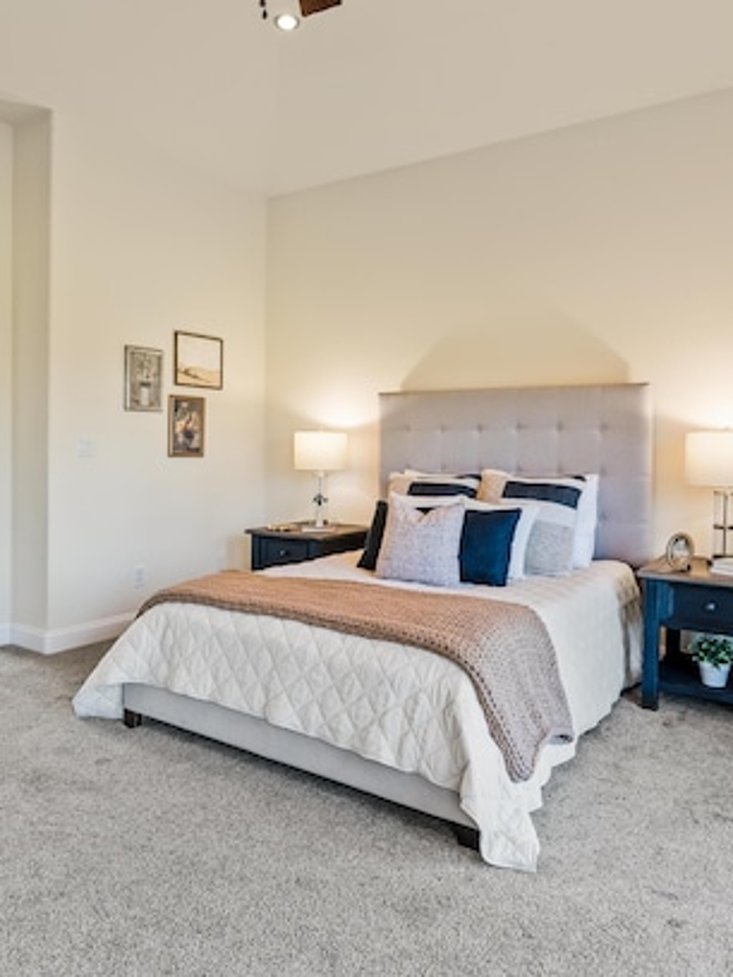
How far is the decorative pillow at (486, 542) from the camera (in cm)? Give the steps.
Endpoints: (490, 508), (490, 586)
Actual size ≈ 35.4 cm
Apparent size = 586 − 508 = 78 px
Focal length ≈ 770 px
Depth = focal length × actual size / apparent size = 770 × 35.4 / 78 = 349.5 cm
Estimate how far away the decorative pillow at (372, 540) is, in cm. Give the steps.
Endpoints: (384, 500), (365, 570)
Actual size ≈ 37.8 cm
Apparent size = √((384 − 365)² + (570 − 500)²) = 73 px
Depth = focal length × actual size / apparent size = 770 × 37.8 / 73 = 398.7 cm
